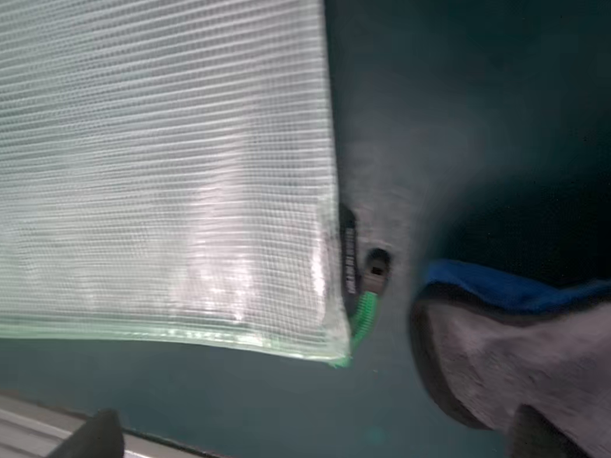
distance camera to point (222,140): 173mm
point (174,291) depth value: 215mm
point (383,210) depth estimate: 174mm
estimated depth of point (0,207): 217mm
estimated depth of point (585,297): 136mm
